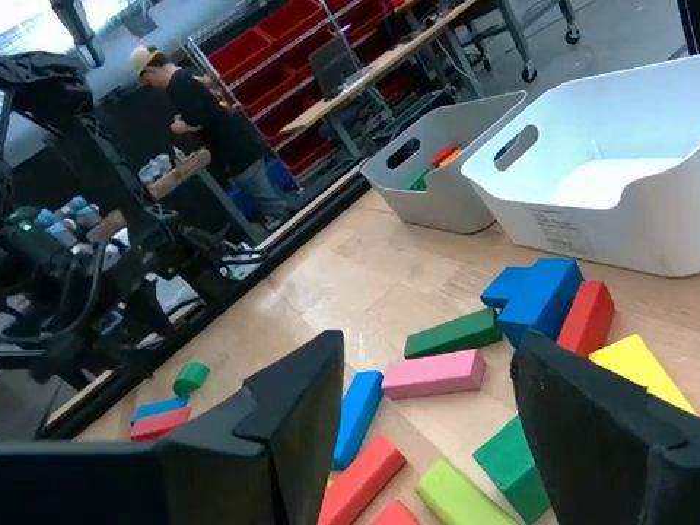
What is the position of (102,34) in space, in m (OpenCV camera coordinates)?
(-2.088, -1.939, 4.184)

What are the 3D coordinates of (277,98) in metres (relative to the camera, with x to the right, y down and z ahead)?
(-0.561, -1.296, 3.796)

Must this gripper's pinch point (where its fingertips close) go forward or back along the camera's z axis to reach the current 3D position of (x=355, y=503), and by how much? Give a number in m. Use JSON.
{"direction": "forward", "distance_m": 0.180}

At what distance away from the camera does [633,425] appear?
61 millimetres

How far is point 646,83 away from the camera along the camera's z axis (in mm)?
341

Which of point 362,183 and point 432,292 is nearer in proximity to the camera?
point 432,292

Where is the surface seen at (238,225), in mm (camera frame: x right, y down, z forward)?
(-733, -247, 3216)

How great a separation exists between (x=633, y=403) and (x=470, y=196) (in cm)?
38.8

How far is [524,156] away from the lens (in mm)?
421

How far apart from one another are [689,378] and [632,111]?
23.6 centimetres

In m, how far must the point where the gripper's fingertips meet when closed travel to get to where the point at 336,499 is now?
0.23

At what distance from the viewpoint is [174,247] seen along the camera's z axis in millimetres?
682

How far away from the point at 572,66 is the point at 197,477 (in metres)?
3.80

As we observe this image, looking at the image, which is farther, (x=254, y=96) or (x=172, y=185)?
(x=254, y=96)

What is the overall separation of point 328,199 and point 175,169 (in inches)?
82.48

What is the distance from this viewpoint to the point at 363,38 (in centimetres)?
364.1

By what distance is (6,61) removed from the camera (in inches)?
23.74

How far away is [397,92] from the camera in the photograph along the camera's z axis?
11.979 feet

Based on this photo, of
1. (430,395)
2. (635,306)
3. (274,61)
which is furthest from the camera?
(274,61)

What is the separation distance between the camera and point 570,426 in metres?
0.08

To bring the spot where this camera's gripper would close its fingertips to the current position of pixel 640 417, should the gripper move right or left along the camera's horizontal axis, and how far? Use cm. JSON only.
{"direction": "right", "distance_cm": 2.1}

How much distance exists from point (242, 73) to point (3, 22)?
69.82 inches

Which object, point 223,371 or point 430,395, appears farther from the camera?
point 223,371

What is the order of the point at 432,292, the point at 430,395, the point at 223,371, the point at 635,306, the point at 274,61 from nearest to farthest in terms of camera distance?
1. the point at 635,306
2. the point at 430,395
3. the point at 432,292
4. the point at 223,371
5. the point at 274,61

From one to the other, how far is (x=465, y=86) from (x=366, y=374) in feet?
12.24

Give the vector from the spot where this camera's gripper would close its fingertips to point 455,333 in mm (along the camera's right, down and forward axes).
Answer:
(60, 33, 240)

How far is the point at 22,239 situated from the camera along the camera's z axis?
492mm
